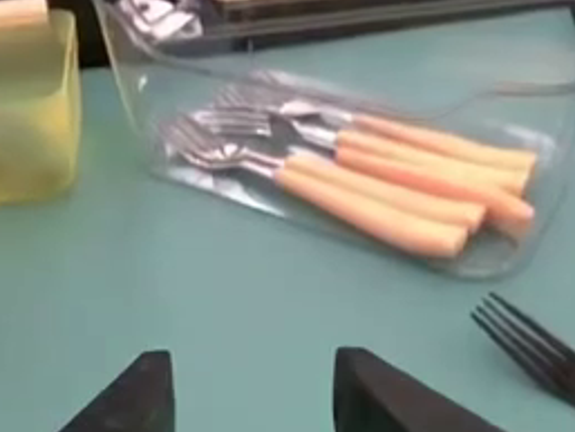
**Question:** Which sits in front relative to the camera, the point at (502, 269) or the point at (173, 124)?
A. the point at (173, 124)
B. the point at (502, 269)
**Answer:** B.

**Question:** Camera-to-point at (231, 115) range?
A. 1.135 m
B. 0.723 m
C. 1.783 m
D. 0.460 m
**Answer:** D.

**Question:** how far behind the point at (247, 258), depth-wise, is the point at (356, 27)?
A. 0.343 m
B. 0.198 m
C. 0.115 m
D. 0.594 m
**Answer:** B.

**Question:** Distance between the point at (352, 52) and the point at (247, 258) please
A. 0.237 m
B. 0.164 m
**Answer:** A.

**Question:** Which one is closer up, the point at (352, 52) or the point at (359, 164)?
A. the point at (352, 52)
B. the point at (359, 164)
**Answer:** B.

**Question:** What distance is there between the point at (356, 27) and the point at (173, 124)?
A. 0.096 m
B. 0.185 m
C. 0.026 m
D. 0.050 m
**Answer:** B.

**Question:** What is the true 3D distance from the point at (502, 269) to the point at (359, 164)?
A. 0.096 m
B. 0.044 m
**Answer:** A.

